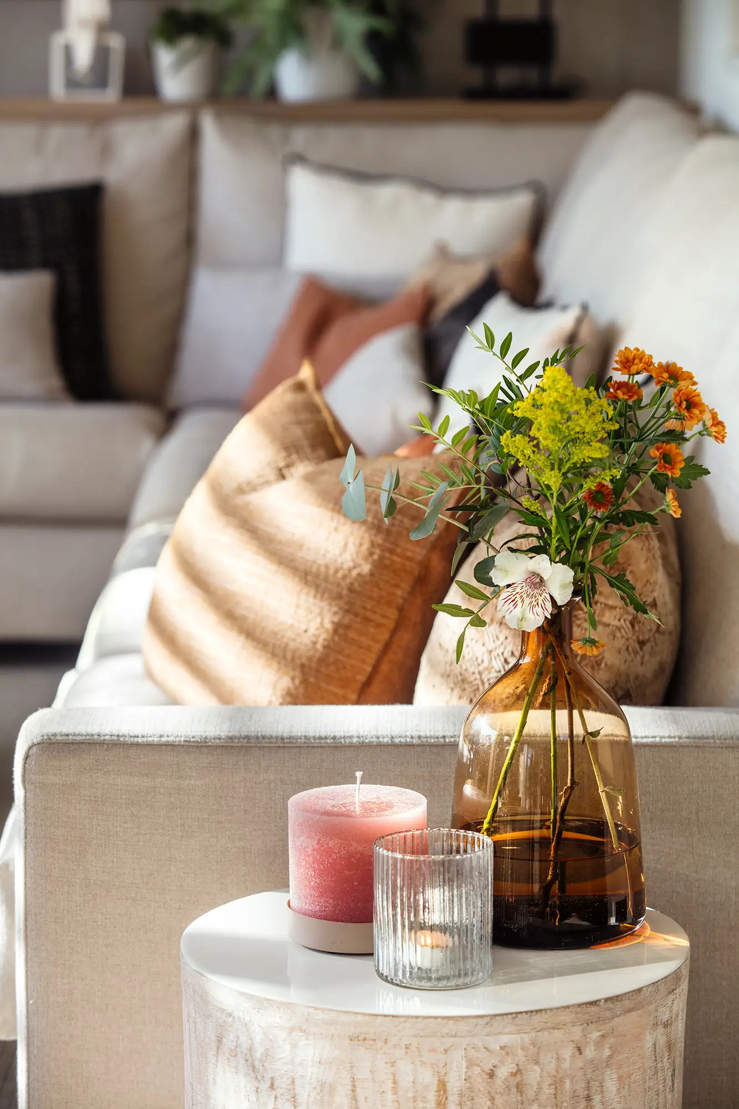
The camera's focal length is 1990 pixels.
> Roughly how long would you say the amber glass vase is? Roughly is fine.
0.2 m
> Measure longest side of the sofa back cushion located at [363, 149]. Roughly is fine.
0.8 m
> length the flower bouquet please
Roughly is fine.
0.4 m
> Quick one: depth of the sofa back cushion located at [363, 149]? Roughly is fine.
4.2 m
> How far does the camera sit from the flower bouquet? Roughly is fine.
1.5 m
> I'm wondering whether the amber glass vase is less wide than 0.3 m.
yep
